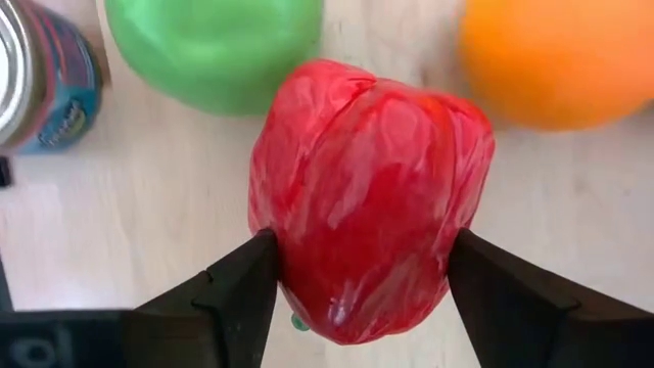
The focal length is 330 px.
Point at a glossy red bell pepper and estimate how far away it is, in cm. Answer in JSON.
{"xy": [369, 194], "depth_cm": 8.4}
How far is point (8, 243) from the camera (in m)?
0.196
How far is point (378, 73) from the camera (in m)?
0.169
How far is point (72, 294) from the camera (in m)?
0.195
